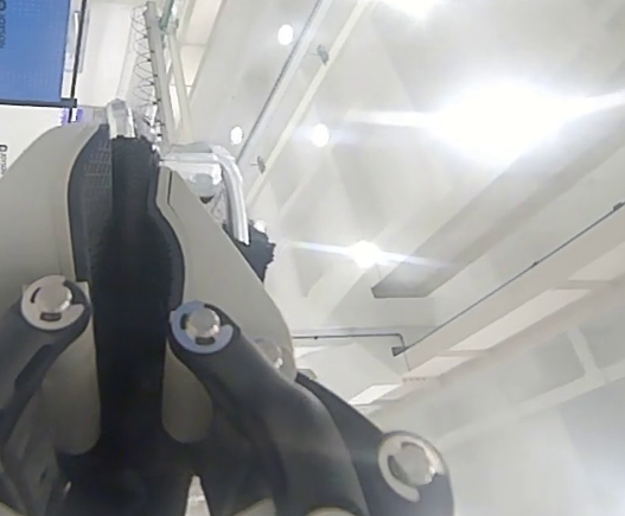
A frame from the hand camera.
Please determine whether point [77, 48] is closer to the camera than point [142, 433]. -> no
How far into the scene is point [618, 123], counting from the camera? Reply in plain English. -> Somewhere near 4.22 m.
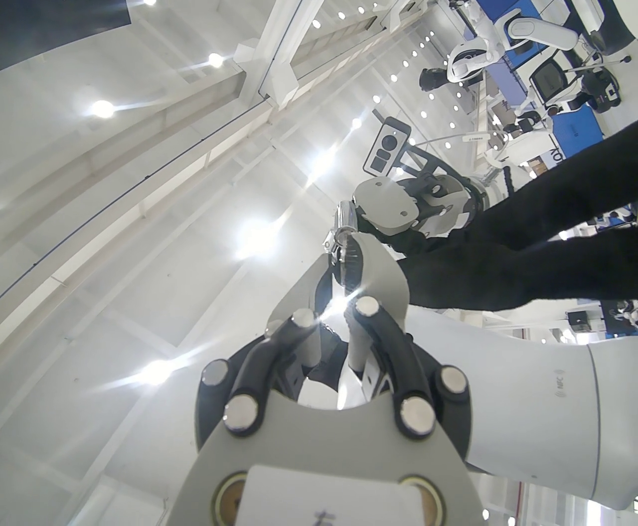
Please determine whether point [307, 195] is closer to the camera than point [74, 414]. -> no
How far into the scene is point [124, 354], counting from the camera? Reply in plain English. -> Somewhere near 2.60 m.
